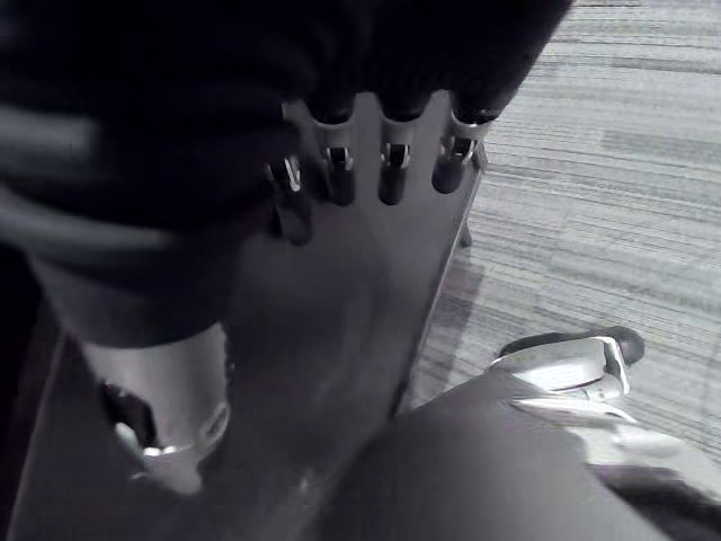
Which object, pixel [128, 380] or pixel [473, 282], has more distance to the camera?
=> pixel [473, 282]
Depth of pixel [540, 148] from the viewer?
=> 631 mm
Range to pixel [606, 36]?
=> 607 mm
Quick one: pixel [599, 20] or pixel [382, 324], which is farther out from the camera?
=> pixel [599, 20]
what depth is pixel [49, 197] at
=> 46 mm
